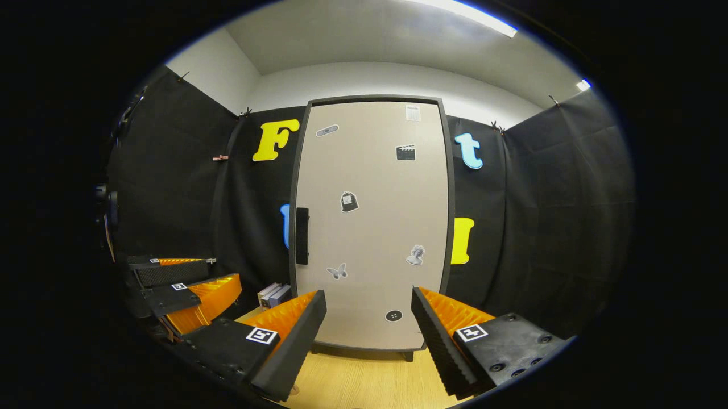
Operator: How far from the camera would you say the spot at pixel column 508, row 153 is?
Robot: Looks like 88.5 cm.
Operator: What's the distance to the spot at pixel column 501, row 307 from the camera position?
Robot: Maybe 70.0 cm.
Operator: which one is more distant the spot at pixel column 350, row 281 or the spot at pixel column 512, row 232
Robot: I think the spot at pixel column 512, row 232.
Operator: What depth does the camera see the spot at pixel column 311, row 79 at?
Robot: Approximately 101.6 cm.
